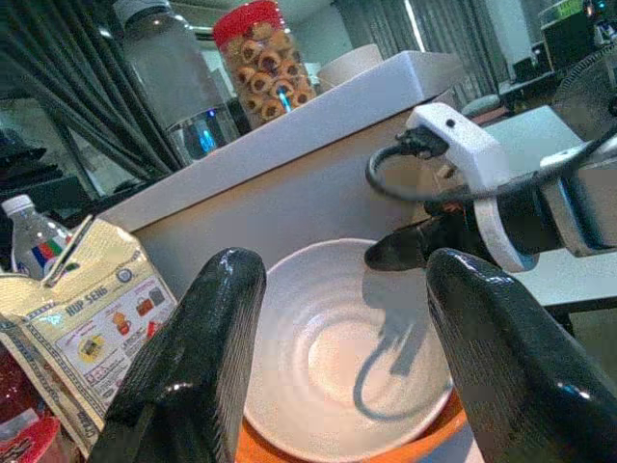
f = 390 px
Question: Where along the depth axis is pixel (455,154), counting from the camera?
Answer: roughly 22.3 cm

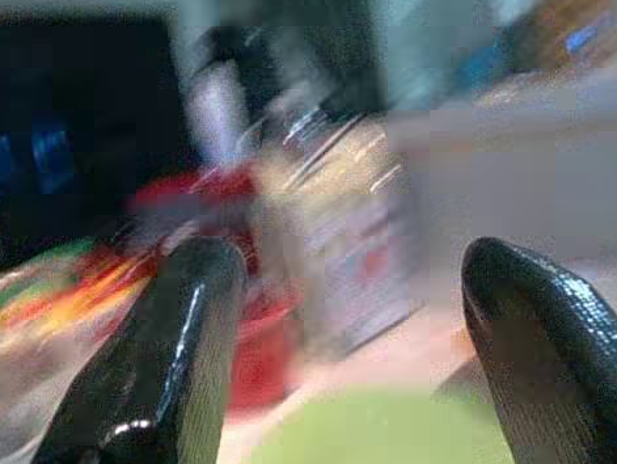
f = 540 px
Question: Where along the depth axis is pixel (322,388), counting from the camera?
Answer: roughly 52.3 cm

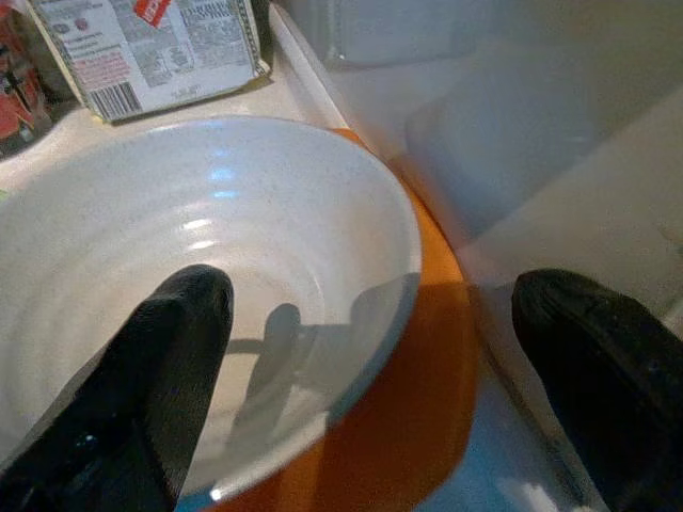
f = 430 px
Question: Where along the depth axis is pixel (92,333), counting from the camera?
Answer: roughly 16.0 cm

